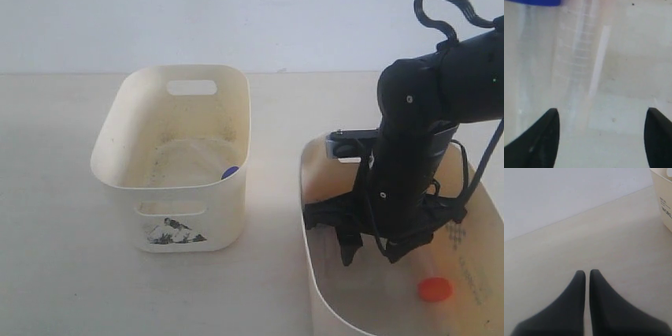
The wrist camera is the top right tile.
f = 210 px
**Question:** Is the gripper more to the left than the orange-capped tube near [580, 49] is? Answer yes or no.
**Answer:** no

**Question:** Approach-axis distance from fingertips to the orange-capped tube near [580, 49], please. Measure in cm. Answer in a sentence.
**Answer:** Measured along the approach axis, the fingertips are short of the orange-capped tube near [580, 49] by 3.2 centimetres.

